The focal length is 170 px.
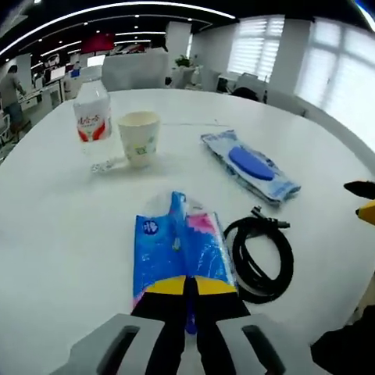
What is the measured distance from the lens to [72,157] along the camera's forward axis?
0.424 m

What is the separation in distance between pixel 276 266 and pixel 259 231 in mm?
68

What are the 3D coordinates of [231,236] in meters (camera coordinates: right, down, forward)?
(0.065, 0.074, 0.238)

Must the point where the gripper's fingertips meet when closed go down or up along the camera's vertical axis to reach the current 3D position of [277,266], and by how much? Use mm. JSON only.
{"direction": "down", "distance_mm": 61}

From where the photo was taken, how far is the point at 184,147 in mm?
466

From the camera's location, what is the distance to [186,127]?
59.5 centimetres

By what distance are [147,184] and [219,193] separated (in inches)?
5.79

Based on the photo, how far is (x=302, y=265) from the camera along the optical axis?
19.9 cm

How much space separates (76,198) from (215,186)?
0.298 m

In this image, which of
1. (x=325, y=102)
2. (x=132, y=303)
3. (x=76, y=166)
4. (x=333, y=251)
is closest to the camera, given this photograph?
(x=132, y=303)

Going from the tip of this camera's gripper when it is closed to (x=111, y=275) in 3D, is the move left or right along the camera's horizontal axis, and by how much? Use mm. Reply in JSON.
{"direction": "left", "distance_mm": 114}

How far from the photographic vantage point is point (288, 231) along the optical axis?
255 mm

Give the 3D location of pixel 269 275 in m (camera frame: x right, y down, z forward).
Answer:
(0.116, 0.126, 0.194)

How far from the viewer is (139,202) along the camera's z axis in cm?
29.7

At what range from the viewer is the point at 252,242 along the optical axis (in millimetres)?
237

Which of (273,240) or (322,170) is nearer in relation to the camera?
(273,240)

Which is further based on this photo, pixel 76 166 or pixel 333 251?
pixel 76 166

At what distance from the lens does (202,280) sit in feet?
0.305

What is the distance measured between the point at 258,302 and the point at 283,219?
0.171m

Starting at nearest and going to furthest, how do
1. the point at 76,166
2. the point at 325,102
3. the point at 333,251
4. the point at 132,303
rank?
1. the point at 132,303
2. the point at 333,251
3. the point at 76,166
4. the point at 325,102

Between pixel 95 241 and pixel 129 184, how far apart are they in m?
0.144

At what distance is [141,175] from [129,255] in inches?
7.36

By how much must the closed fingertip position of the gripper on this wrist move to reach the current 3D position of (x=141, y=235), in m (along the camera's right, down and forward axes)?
(-0.062, -0.001, 0.067)

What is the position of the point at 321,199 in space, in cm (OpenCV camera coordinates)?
(34.5, 2.6, 32.6)

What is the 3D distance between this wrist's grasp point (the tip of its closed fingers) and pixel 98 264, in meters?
0.166

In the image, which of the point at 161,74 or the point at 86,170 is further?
the point at 161,74

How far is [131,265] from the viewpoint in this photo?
0.671 ft
